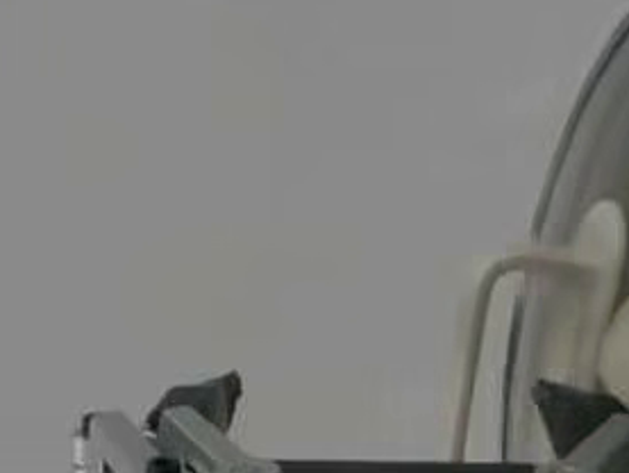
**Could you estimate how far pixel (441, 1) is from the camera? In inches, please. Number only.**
24.3

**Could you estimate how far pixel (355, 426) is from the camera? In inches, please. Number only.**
25.7

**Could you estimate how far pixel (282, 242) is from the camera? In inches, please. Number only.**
25.0

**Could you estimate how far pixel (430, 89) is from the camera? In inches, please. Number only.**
24.6

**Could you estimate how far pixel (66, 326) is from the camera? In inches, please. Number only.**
25.2

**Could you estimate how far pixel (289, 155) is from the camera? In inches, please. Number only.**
24.7

